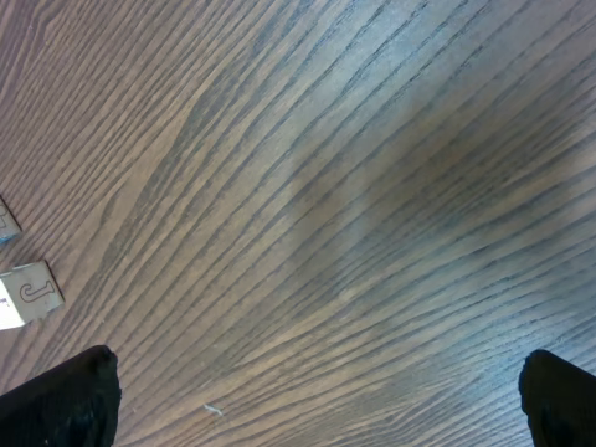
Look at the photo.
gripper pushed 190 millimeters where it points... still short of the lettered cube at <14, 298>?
No
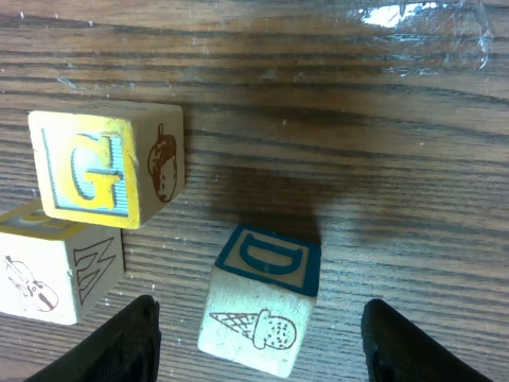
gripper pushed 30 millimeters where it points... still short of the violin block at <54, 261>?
No
